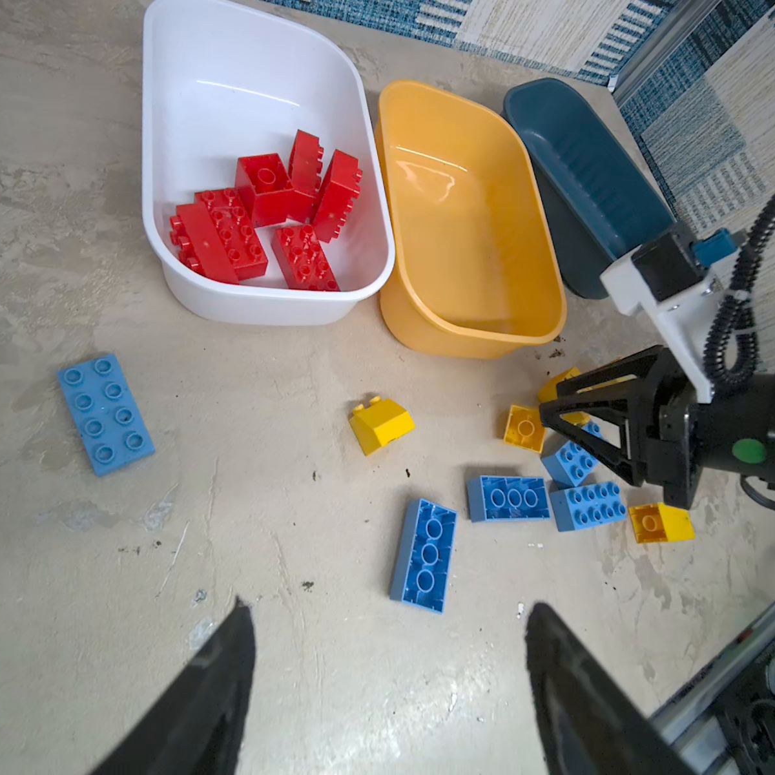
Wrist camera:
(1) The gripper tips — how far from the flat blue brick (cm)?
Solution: 23.6 cm
